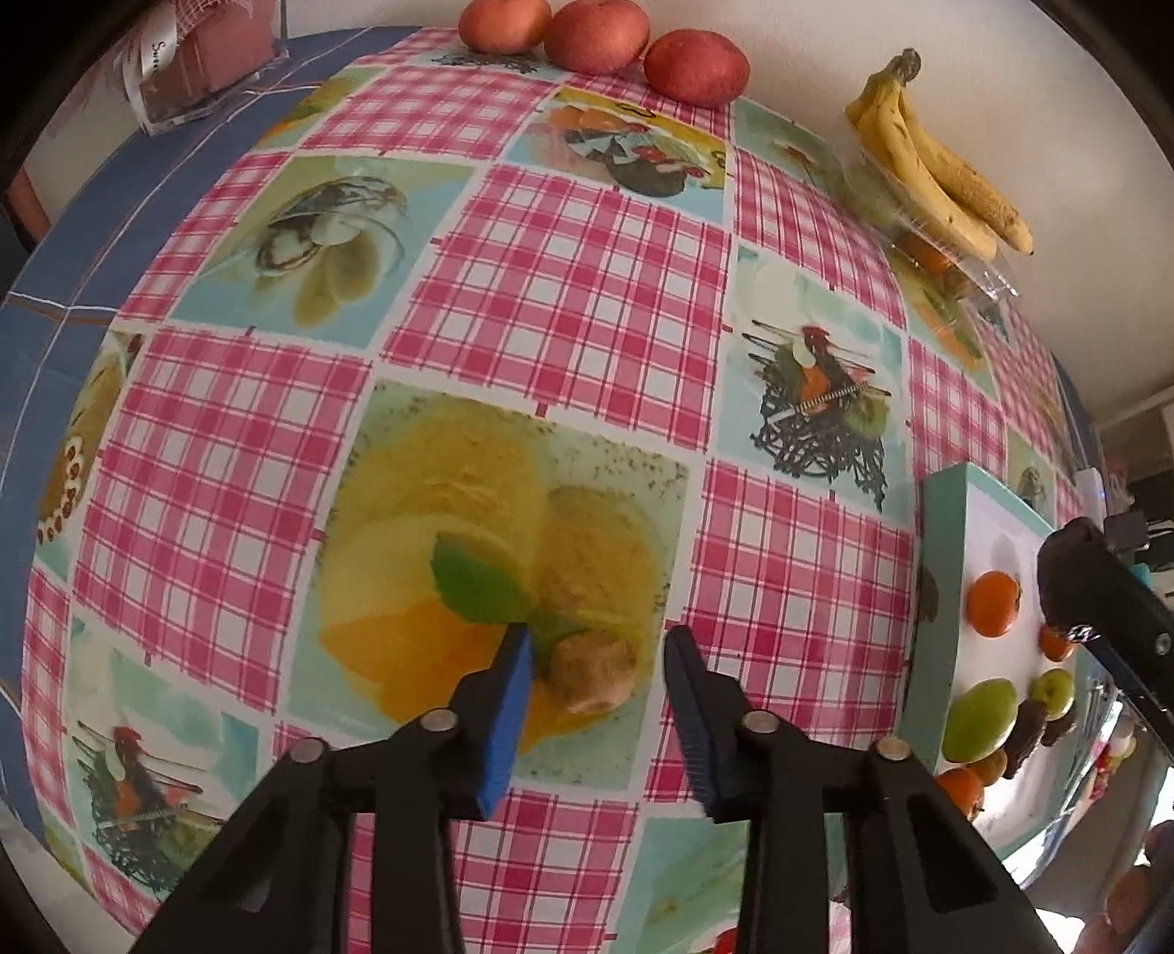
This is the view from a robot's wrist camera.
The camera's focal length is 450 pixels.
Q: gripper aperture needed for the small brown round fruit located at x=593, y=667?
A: ~2.4 centimeters.
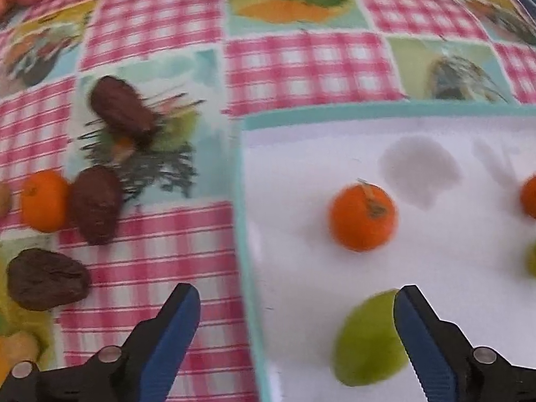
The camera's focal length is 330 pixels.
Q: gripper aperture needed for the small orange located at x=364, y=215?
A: ~3.5 centimeters.
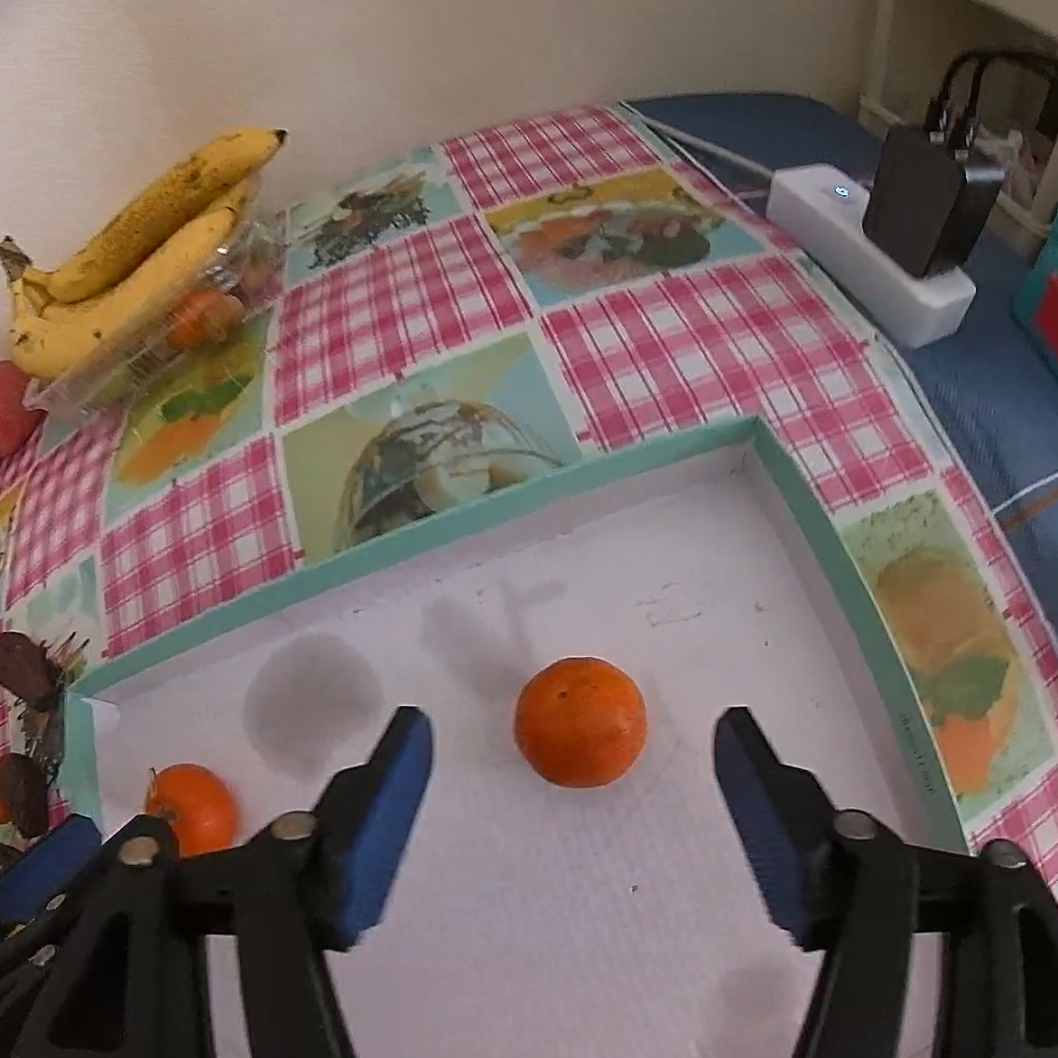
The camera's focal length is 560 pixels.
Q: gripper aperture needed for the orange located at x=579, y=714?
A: ~3.4 centimeters.
